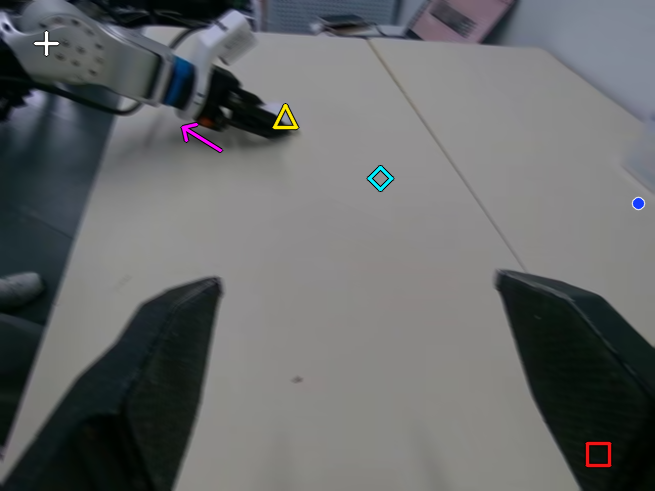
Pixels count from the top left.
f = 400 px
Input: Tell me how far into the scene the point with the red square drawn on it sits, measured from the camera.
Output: 6.6 cm.
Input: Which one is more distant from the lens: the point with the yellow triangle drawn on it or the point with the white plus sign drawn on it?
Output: The point with the yellow triangle drawn on it.
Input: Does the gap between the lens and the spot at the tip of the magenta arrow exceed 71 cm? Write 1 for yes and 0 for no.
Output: 0
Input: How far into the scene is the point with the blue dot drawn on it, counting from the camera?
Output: 48.3 cm.
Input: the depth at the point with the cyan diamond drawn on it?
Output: 44.3 cm.
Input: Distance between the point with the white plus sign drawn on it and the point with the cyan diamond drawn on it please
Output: 31.7 cm.
